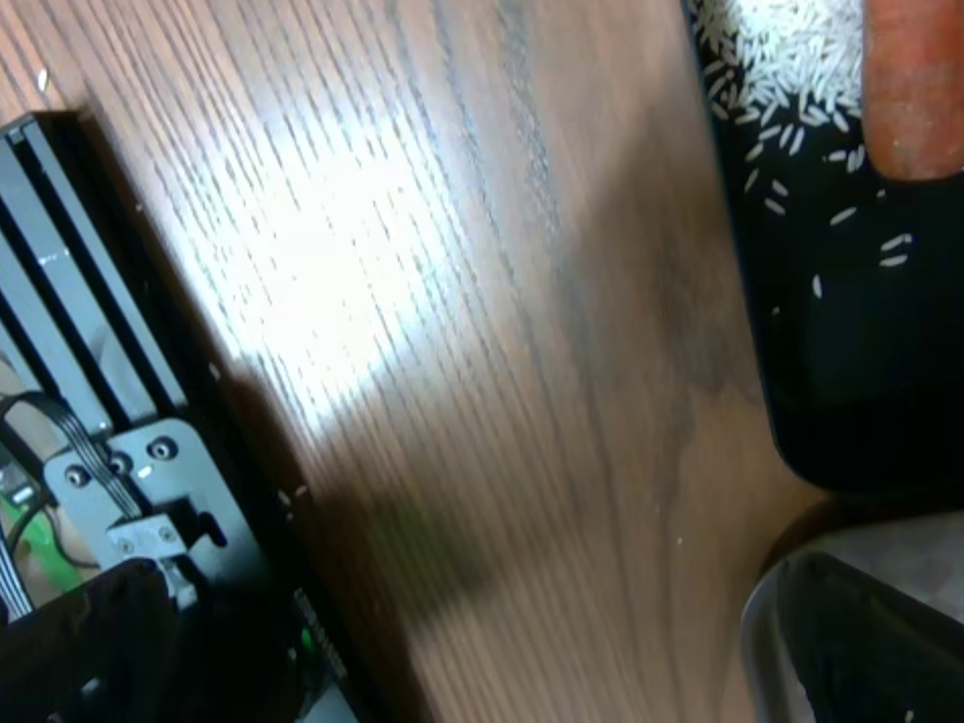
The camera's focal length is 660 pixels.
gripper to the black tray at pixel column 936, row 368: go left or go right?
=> right
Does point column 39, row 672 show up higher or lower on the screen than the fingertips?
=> lower
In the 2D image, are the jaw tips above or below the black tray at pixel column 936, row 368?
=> below
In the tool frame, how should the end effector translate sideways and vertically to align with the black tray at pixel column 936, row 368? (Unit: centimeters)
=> right 15 cm and down 2 cm
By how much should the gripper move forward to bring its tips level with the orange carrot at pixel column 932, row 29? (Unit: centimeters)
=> approximately 10 cm
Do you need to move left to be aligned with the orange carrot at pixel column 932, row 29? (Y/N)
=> N
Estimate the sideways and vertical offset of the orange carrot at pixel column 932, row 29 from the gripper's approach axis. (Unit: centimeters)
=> right 11 cm and up 7 cm
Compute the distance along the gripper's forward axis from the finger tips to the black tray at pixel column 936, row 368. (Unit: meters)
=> approximately 0.11 m
